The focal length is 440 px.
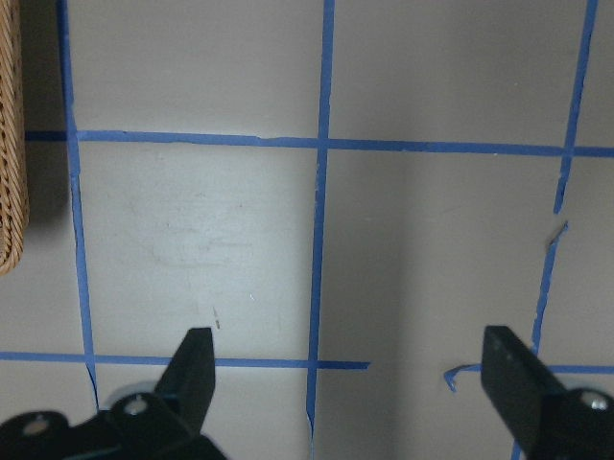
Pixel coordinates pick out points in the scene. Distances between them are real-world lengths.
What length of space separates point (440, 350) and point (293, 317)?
0.162m

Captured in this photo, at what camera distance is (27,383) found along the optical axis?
47.9cm

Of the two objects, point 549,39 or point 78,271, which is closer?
point 549,39

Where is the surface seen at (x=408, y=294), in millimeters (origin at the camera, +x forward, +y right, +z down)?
(465, 103, 66)

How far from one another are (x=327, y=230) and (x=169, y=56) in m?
0.226

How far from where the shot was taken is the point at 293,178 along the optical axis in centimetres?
44.3

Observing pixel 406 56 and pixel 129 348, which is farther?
pixel 129 348

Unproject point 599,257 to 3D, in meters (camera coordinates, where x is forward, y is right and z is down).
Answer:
(0.456, 0.298, 0.026)

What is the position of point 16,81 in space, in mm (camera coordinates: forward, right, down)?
(387, -256, -131)

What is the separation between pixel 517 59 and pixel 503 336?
382 mm

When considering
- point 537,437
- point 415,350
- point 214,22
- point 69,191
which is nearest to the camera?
point 537,437

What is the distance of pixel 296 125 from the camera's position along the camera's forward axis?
43.3 cm

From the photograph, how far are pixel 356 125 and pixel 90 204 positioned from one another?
276mm

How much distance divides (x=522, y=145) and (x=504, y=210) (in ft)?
0.217

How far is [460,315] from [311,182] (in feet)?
0.690

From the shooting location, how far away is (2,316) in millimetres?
466

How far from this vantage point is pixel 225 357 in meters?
0.479

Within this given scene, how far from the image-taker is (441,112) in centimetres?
43.2

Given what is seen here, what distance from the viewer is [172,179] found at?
442 millimetres

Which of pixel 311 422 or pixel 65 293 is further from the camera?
pixel 311 422

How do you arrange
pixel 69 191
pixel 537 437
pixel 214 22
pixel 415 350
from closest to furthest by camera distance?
1. pixel 537 437
2. pixel 214 22
3. pixel 69 191
4. pixel 415 350

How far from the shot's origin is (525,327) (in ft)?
1.541

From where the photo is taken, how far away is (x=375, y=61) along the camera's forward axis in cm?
42.4
